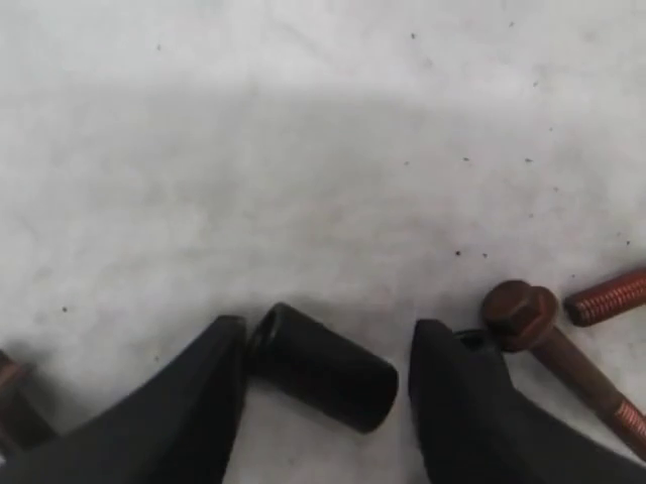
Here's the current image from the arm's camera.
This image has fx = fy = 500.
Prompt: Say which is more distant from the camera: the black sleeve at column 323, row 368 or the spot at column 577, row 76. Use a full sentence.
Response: In this photo, of the black sleeve at column 323, row 368 and the spot at column 577, row 76, the more distant one is the spot at column 577, row 76.

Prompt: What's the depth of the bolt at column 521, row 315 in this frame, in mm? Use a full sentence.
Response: The camera is separated from the bolt at column 521, row 315 by 122 millimetres.

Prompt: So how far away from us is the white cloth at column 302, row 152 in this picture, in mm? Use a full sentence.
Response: Measured from the camera, the white cloth at column 302, row 152 is 122 millimetres away.

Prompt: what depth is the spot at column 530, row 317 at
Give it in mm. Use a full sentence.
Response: Along the camera's viewing axis, the spot at column 530, row 317 is 122 millimetres out.

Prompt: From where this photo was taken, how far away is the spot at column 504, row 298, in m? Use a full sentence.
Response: Relative to the camera, the spot at column 504, row 298 sits at a depth of 0.128 metres.

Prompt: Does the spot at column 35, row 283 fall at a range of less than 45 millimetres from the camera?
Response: No

